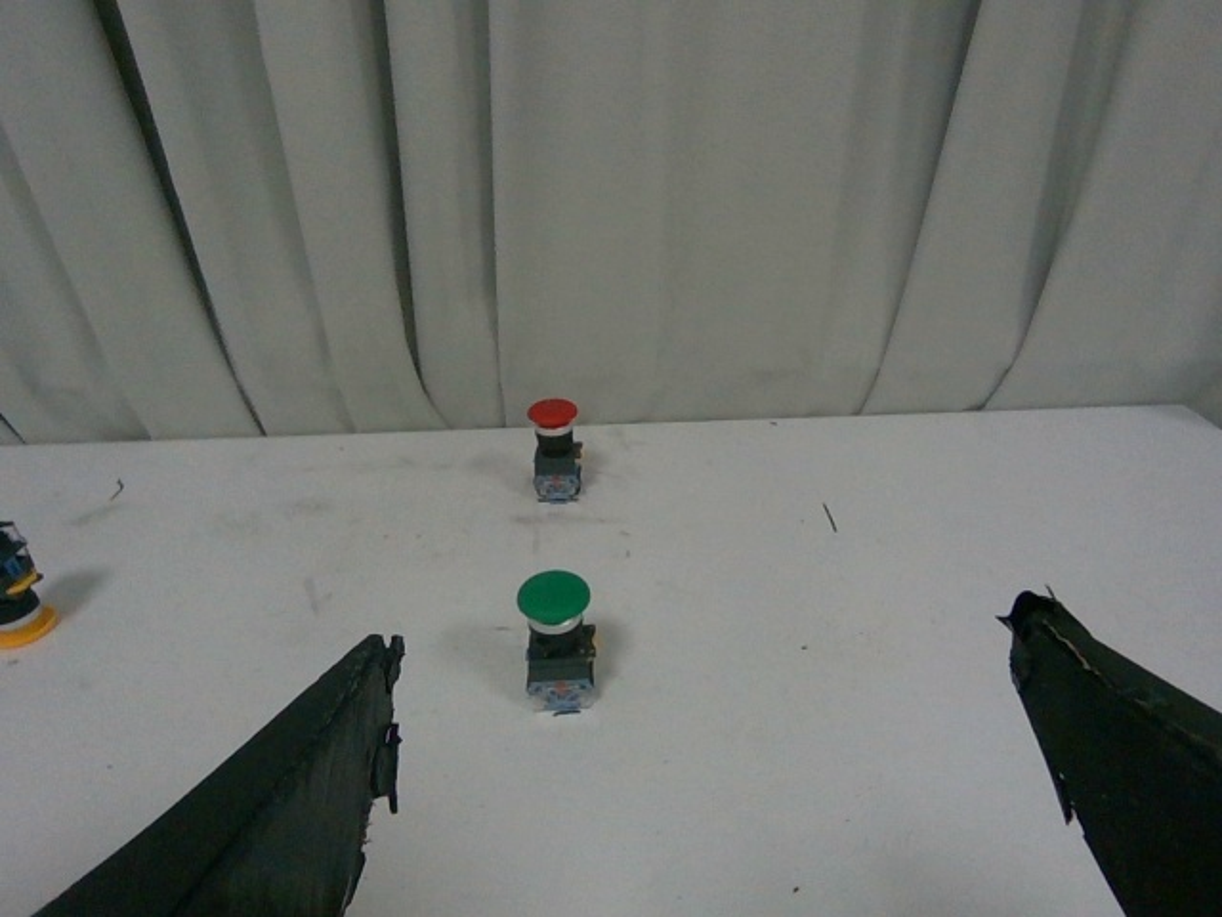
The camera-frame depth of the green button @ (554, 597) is 40 centimeters.
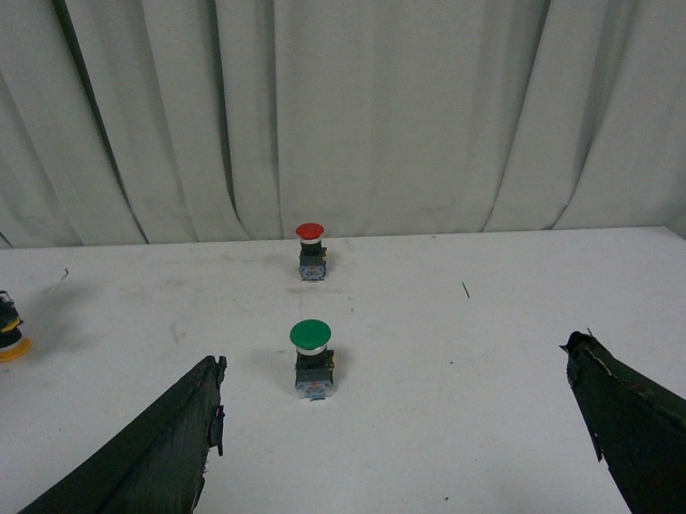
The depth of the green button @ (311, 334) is 40 centimeters.
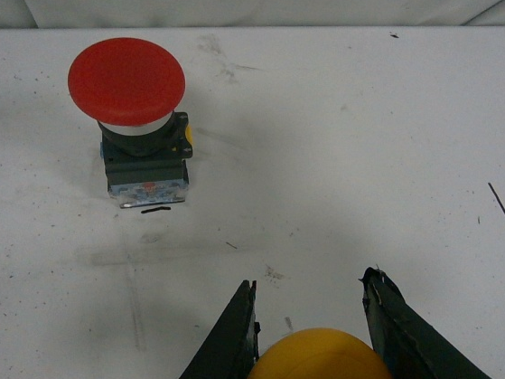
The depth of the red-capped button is 12 centimeters.
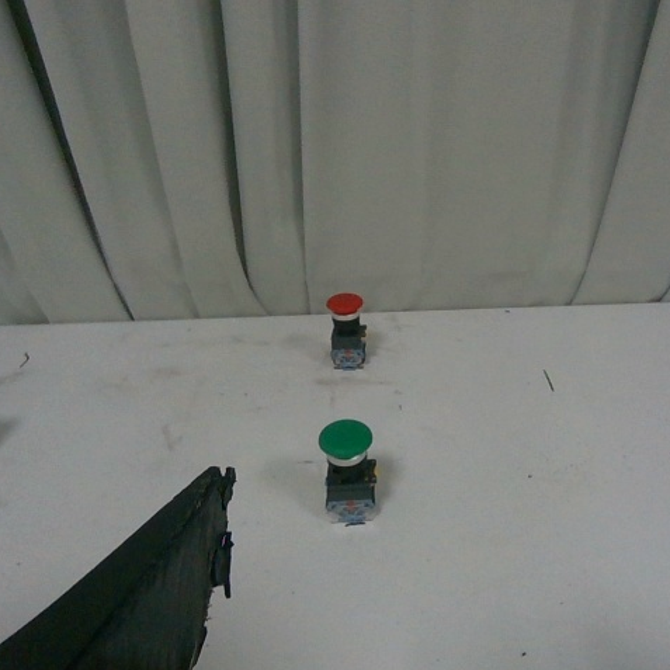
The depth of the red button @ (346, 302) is 58 centimeters.
